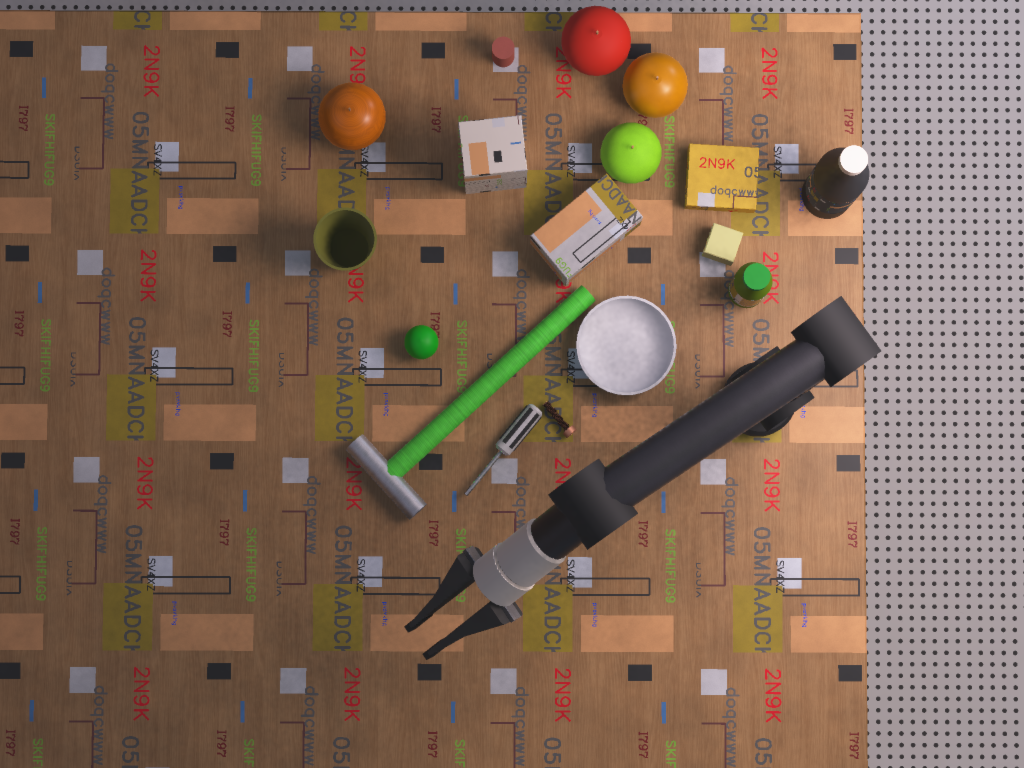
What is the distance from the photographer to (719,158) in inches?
114.22

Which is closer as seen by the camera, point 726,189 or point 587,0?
point 726,189

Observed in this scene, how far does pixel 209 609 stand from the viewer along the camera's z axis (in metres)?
2.883

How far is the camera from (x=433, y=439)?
9.436 feet

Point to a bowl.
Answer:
(626, 345)

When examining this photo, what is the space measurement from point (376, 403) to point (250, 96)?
39.3 centimetres

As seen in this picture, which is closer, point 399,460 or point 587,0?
point 399,460

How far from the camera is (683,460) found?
2.555 metres

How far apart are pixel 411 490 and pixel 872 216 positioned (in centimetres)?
101.3

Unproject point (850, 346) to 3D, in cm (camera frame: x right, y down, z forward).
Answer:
(34.4, -3.8, 253.1)

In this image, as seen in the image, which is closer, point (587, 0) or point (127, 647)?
point (127, 647)

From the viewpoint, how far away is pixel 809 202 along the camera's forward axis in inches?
113.71

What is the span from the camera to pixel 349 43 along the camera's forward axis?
2941 millimetres

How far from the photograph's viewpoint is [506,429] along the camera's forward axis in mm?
2890

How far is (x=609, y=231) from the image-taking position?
2857 mm

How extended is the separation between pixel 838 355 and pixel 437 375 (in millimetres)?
563

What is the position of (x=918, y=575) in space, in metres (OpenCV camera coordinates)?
(0.577, 0.272, 3.531)

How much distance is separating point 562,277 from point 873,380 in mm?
824

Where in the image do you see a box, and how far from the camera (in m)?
(721, 178), 2.899 m
